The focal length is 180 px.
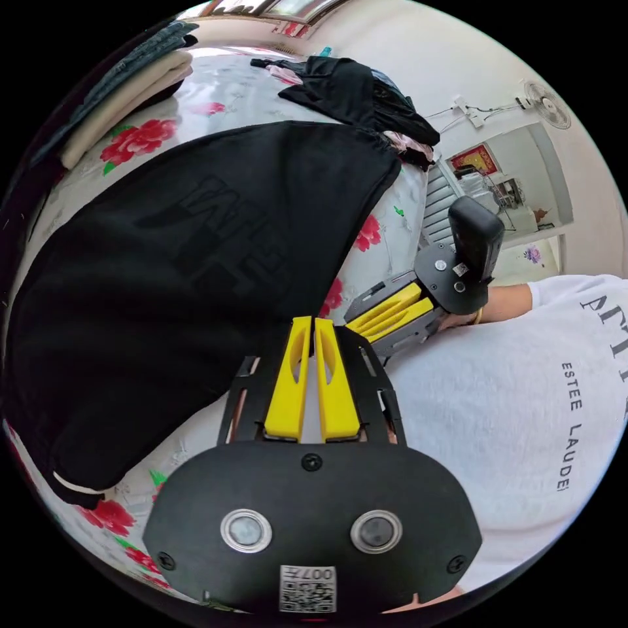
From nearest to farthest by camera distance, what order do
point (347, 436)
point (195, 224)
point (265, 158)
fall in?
point (347, 436) < point (195, 224) < point (265, 158)

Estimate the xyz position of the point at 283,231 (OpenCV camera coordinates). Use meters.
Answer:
(-0.045, -0.125, 0.246)

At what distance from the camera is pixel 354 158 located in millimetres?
368

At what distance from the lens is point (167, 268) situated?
6.31 inches

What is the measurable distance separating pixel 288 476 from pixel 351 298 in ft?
0.888

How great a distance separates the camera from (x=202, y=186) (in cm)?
18.4

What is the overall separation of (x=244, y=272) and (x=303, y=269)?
80mm

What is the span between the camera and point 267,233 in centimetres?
23.3

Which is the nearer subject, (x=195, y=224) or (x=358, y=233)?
(x=195, y=224)

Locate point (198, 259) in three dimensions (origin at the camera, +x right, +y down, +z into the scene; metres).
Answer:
(-0.134, -0.069, 0.182)

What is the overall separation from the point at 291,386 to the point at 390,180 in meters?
0.625

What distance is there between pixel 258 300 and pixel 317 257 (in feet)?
0.365

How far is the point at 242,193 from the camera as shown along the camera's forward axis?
0.697ft

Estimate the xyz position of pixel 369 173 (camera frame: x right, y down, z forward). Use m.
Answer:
(0.145, -0.389, 0.388)

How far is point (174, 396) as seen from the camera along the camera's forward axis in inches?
6.04

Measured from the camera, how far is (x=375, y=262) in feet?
1.105

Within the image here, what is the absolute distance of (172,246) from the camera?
16.5cm

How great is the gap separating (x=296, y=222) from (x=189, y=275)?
17.0 cm

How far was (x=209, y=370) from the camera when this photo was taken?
18.0cm

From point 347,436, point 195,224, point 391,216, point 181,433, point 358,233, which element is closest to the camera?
point 347,436

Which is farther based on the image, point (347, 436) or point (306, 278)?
point (306, 278)

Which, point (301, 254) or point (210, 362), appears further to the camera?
point (301, 254)

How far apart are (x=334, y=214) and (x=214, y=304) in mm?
250
